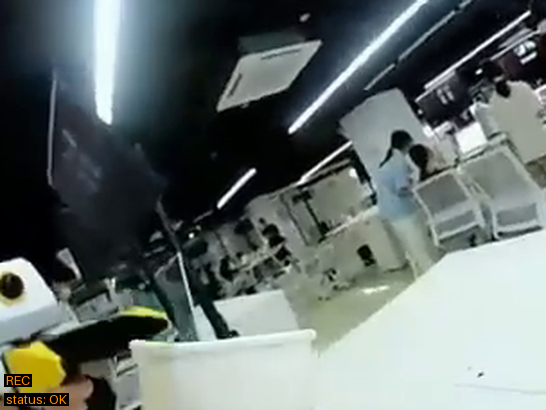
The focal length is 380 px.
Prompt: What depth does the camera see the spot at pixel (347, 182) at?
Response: 5.62 m.

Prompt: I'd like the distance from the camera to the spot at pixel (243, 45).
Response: 3.11 m.

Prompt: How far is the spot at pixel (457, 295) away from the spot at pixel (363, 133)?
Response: 5.45 m.

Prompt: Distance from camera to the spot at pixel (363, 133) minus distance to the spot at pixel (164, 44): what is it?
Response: 3.31 m.

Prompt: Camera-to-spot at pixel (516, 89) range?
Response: 2.37 m.

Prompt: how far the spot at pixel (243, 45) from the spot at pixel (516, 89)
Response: 2.27 m.

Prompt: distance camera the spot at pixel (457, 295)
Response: 0.81 m.

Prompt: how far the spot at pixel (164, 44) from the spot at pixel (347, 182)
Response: 3.63 m.

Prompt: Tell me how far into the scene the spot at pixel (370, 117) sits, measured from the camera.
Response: 5.96 m.

